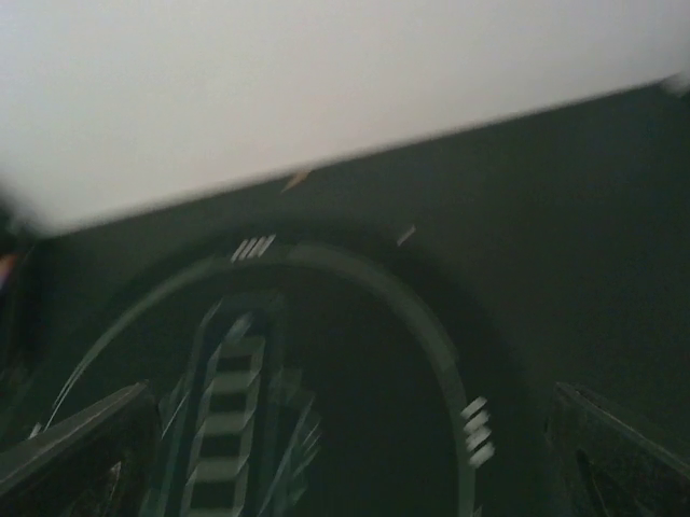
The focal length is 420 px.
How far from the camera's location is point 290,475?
31.7 centimetres

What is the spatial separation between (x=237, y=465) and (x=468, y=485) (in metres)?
0.175

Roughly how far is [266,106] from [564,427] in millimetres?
445

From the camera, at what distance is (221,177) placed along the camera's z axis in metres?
0.541

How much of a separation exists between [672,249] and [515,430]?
0.202 metres

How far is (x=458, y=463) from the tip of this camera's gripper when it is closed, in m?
0.238

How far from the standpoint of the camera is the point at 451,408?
31.5cm

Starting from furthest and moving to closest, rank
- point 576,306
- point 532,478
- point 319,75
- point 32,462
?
point 319,75 → point 576,306 → point 532,478 → point 32,462

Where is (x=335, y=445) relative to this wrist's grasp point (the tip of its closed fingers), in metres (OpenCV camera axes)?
(-0.006, 0.109, 0.226)

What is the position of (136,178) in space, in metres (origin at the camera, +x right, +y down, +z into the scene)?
(-0.263, -0.105, 0.540)

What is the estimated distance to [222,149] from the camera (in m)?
0.505

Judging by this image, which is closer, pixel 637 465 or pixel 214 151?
pixel 637 465

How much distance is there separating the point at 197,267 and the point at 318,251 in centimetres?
14.3

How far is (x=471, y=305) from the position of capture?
1.180 feet

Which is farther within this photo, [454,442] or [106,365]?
[106,365]

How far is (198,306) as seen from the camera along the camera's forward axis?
442 mm

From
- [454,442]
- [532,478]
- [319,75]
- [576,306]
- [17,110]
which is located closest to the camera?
[532,478]

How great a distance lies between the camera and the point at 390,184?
47.2cm

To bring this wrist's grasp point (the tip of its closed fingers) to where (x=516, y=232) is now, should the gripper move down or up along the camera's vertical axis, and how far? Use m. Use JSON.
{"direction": "up", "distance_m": 0.059}

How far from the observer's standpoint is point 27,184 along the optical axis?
1.782 feet

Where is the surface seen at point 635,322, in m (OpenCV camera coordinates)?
(0.223, 0.047, 0.316)

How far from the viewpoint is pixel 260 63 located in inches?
16.68

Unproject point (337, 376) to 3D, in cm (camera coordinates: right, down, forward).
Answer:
(-0.2, 9.8, 35.4)

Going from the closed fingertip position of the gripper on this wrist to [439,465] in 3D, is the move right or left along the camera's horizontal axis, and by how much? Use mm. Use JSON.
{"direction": "right", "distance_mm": 66}

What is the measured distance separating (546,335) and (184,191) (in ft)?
1.507

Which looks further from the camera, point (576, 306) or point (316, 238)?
point (316, 238)

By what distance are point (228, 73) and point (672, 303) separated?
0.447 metres
